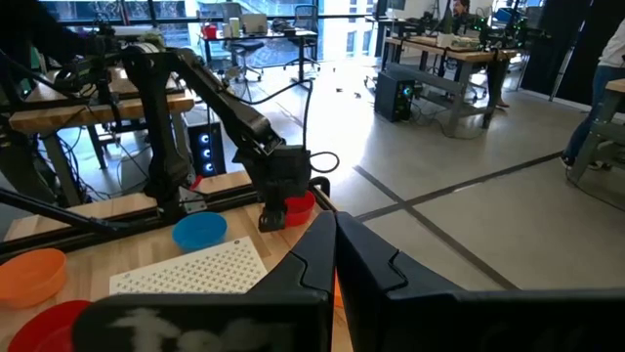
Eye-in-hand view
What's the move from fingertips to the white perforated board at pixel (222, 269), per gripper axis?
To get to the white perforated board: 150 mm to the left, 255 mm down and 313 mm forward.

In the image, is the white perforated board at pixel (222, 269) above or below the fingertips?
The white perforated board at pixel (222, 269) appears below the fingertips in the image.

